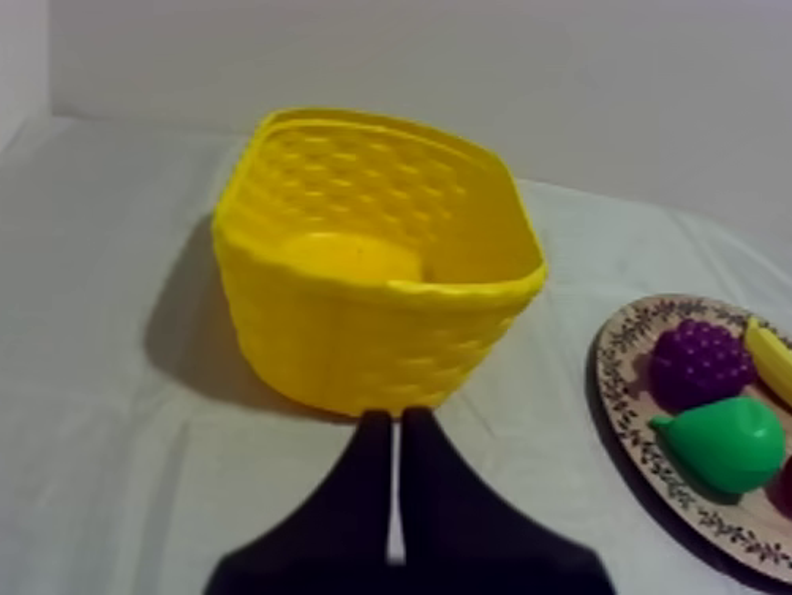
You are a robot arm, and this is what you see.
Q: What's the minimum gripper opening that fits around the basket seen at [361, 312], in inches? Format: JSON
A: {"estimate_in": 6.7}
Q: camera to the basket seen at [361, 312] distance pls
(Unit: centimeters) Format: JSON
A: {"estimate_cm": 30.2}
